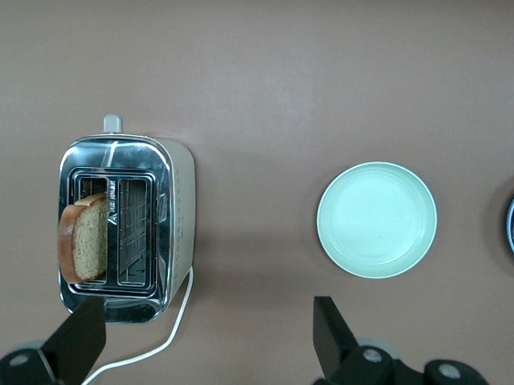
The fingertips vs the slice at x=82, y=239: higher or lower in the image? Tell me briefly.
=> In the image, the fingertips appear lower than the slice at x=82, y=239.
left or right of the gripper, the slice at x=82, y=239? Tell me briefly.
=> Left, I think.
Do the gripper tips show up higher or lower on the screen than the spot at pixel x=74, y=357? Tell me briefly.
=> The gripper tips are higher in the picture.
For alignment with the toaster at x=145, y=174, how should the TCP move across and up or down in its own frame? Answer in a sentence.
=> 10.1cm to the left and 3.1cm up should do it.
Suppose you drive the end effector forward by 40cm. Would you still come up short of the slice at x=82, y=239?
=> no
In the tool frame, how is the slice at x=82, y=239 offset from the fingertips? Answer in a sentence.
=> The fingertips will meet the slice at x=82, y=239 after a gripper-frame move of 17.3cm to the left, 4.6cm down and 26.1cm forward.
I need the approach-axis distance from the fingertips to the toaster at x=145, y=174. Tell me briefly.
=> Approximately 28.9cm.
